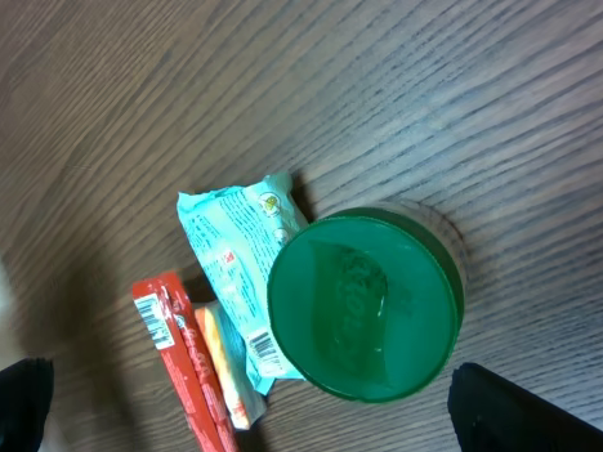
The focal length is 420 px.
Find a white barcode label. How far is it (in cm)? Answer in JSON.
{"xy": [148, 304], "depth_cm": 24.8}
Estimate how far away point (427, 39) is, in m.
0.196
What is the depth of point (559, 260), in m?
0.180
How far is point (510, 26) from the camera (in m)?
0.179
